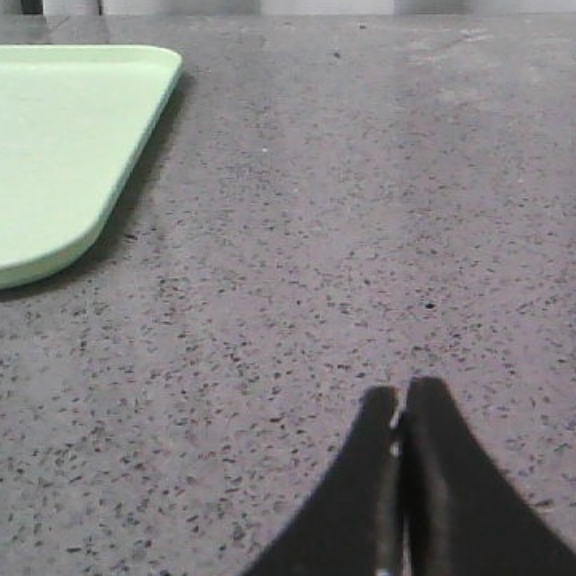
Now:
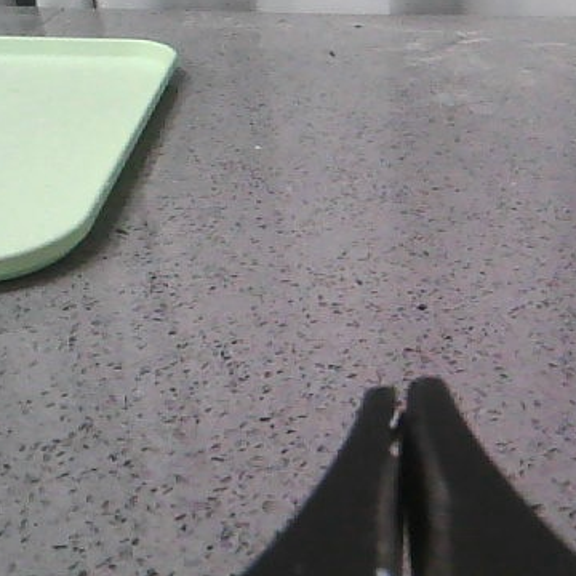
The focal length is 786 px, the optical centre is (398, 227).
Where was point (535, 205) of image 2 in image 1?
[542, 201]
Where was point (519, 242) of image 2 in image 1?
[526, 239]
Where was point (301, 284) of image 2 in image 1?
[309, 284]
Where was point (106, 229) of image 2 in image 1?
[115, 234]
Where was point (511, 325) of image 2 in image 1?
[519, 322]
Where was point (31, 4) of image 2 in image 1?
[37, 12]
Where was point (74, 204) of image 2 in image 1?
[83, 209]
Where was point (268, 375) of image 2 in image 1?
[277, 376]
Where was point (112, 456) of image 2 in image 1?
[124, 459]
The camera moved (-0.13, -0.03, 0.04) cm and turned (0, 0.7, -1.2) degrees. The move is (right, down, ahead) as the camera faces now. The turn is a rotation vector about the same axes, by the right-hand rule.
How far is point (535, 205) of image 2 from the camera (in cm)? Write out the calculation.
Match in image 1: (542, 201)
Lens distortion: small
With the camera's turn undone = (542, 201) rotated by (0, -0.7, 1.2) degrees = (533, 204)
Disparity in x = 533 − 535 = -2 px, too small to triangulate
Estimated depth ≈ 34.3 cm
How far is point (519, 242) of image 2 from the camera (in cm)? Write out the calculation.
Match in image 1: (526, 239)
Lens distortion: small
With the camera's turn undone = (526, 239) rotated by (0, -0.7, 1.2) degrees = (516, 242)
Disparity in x = 516 − 519 = -3 px, too small to triangulate
Estimated depth ≈ 31.4 cm
